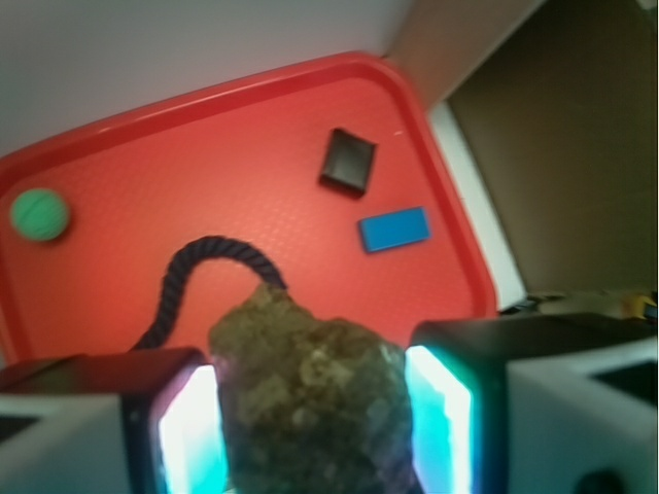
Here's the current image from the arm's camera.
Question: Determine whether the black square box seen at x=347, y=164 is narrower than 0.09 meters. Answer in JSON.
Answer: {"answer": true}

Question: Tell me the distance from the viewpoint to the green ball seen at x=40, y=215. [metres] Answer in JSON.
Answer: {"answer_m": 0.247}

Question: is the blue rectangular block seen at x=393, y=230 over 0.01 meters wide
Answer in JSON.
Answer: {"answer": true}

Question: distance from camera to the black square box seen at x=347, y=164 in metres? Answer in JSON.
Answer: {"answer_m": 0.284}

